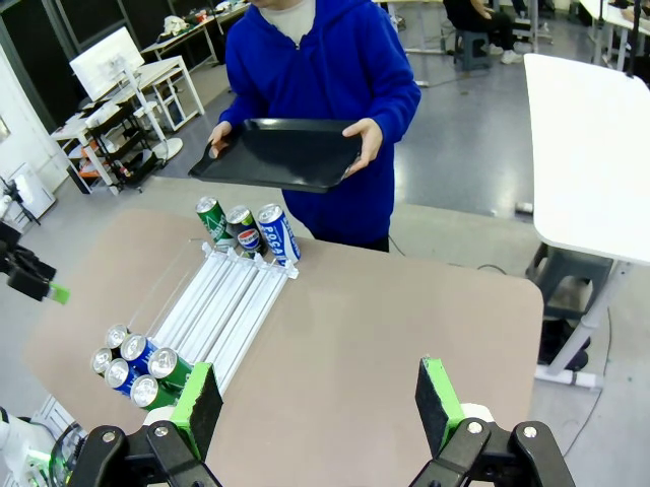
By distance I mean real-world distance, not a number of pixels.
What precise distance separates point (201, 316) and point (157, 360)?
8.47 inches

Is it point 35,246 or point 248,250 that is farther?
point 35,246

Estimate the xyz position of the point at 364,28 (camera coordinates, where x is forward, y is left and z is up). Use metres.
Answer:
(0.634, -0.076, 0.439)

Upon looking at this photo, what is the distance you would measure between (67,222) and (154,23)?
2.954 m

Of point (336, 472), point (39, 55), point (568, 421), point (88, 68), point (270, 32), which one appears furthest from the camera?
point (39, 55)

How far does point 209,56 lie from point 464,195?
14.473 ft

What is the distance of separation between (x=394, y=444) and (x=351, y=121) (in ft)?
2.000

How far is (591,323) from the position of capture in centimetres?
86.6

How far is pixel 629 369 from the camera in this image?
3.610ft

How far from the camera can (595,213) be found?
26.36 inches

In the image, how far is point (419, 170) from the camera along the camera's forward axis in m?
2.239

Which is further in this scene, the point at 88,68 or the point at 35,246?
the point at 35,246

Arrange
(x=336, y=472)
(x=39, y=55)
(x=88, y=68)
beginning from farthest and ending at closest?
(x=39, y=55) → (x=88, y=68) → (x=336, y=472)

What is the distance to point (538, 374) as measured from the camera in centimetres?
119.3

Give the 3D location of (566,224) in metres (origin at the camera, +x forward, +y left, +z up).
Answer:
(0.673, -0.515, 0.057)

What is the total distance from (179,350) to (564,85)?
1.463 metres

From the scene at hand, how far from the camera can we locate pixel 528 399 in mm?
478

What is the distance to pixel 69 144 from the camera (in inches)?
120.78

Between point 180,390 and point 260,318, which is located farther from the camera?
point 260,318

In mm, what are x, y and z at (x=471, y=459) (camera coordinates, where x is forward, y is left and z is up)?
(82, -39, -55)

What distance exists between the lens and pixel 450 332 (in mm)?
587

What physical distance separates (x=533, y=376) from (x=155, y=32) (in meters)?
5.336

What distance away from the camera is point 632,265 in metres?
0.694
